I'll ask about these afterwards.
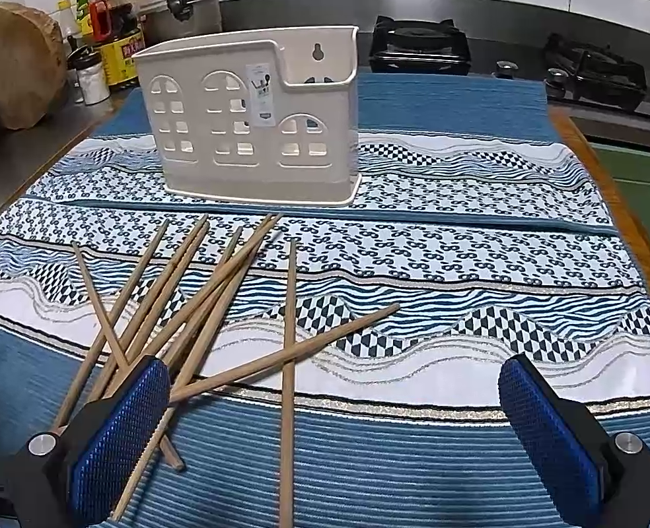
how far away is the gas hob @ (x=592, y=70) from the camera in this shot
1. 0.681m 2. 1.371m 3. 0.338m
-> 1
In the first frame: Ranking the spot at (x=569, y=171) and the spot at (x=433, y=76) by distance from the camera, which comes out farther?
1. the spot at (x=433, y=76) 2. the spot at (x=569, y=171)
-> 1
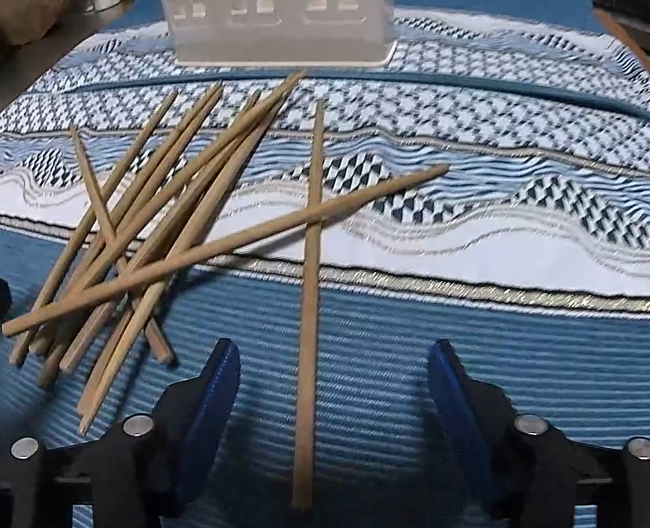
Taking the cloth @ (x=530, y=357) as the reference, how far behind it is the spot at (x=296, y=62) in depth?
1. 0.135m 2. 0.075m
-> 1
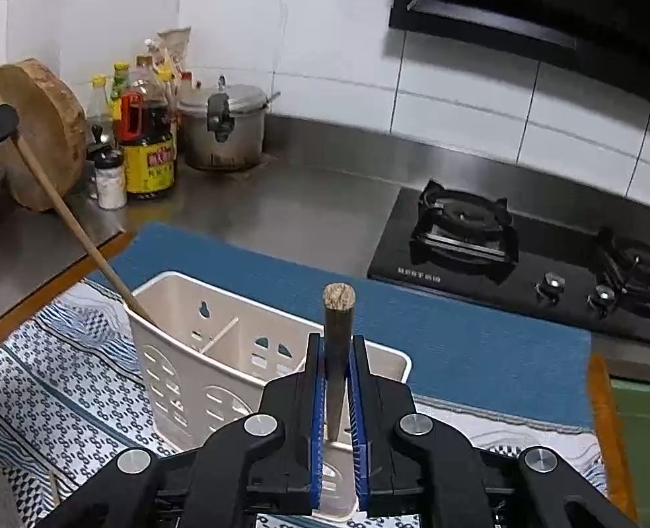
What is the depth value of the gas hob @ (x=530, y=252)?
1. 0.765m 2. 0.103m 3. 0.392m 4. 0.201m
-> 1
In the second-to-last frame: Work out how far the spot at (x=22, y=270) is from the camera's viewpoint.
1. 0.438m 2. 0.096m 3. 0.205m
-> 3
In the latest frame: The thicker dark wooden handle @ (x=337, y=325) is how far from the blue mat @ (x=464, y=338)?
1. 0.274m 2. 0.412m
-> 2
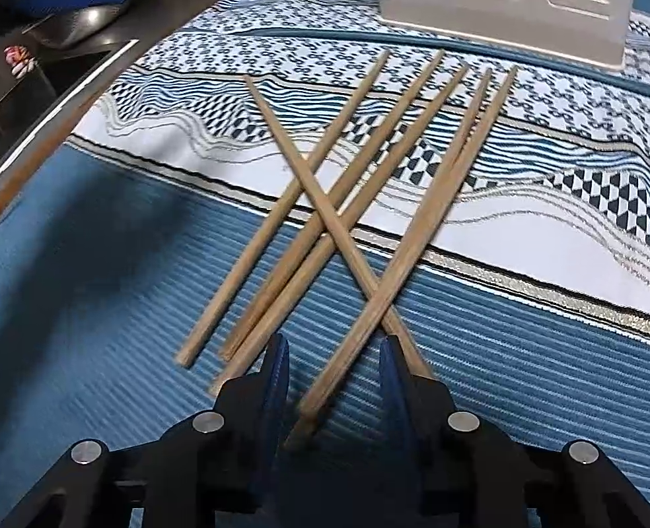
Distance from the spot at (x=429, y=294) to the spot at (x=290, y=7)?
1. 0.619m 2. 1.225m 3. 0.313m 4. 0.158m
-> 3
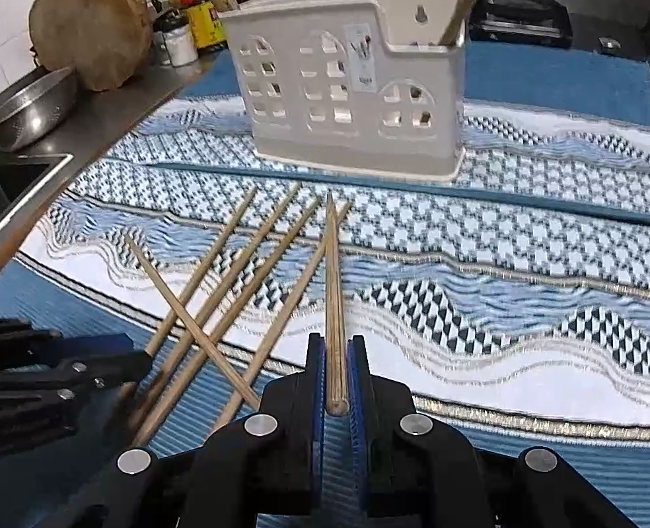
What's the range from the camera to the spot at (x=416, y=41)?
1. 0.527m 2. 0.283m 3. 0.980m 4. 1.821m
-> 2
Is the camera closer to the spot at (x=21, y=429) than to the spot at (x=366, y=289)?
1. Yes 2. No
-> 1
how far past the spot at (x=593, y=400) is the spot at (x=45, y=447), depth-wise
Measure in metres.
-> 0.031m
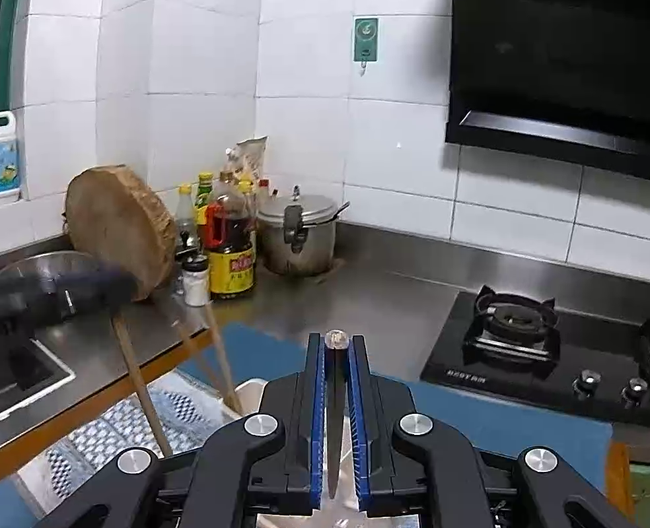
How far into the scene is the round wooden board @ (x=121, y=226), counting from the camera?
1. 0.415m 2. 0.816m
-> 2
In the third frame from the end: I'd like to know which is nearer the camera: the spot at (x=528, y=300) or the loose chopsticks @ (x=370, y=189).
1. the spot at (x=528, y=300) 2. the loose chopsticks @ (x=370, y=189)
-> 1
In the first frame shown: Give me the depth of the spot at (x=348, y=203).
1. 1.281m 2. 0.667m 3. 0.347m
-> 3
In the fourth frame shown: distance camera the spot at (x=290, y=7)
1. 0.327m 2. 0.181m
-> 1
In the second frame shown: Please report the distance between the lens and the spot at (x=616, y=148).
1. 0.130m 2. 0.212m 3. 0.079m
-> 2
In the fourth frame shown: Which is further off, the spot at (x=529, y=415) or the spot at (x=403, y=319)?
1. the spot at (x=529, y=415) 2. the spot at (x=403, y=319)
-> 2
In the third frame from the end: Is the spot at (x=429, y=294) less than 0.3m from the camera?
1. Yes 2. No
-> 1
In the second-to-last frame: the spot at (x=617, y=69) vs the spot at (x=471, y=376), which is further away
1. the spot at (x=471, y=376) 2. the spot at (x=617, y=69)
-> 2
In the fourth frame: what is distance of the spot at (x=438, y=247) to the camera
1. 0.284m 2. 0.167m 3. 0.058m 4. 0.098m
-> 2
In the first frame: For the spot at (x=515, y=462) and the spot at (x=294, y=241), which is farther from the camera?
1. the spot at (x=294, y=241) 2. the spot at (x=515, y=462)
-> 1
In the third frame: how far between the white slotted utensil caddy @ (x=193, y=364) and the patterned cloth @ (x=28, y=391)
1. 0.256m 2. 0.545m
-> 1
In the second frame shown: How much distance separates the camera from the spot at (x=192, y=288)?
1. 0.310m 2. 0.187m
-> 2
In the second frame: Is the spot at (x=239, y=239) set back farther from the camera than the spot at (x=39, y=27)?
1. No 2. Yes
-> 1
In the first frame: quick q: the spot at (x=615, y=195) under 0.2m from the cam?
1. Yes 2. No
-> 2
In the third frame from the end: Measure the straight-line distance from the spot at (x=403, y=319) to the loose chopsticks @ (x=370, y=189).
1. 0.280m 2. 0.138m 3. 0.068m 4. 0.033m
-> 3
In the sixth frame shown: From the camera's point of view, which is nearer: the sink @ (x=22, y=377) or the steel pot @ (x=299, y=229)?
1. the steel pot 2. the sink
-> 2
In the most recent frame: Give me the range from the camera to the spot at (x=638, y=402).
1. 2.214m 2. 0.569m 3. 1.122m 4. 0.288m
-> 2
